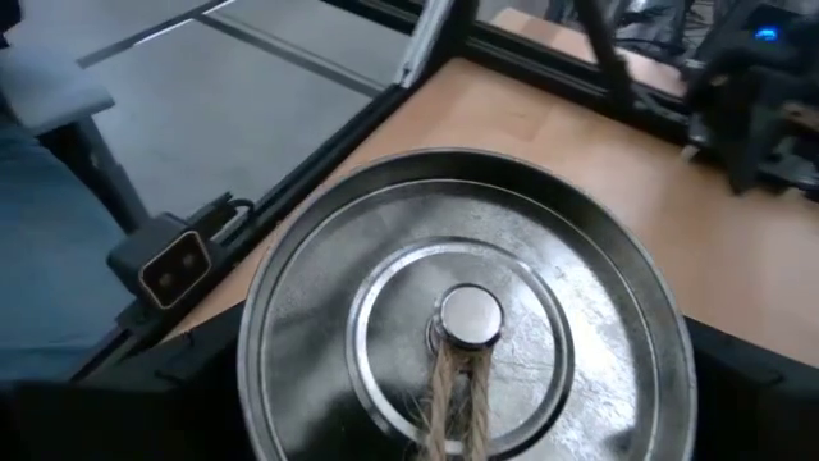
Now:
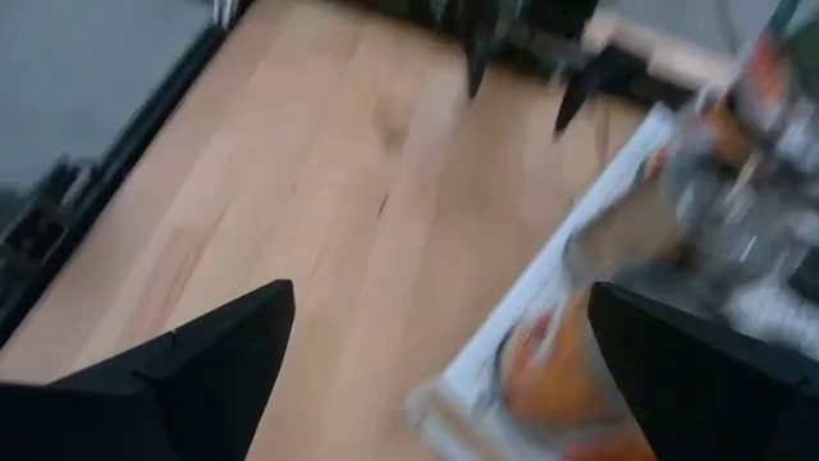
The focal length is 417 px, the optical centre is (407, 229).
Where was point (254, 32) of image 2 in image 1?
[433, 99]
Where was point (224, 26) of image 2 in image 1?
[406, 86]
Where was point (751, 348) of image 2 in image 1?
on the gripper
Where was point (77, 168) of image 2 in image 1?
[236, 205]
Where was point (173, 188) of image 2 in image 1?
hidden
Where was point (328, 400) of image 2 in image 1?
out of view
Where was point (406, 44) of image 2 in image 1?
[596, 129]
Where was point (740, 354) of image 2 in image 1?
on the gripper
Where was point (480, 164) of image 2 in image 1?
[698, 282]
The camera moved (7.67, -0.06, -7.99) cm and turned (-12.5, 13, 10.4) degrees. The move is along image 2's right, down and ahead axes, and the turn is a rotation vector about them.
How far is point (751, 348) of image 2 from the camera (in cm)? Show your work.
Same point in image 1: it moves with the camera, so can't triangulate
Depth by eye ≈ 6.9 cm
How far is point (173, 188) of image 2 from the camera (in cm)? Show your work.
Same point in image 1: hidden, so can't triangulate
Depth by eye ≈ 38.2 cm
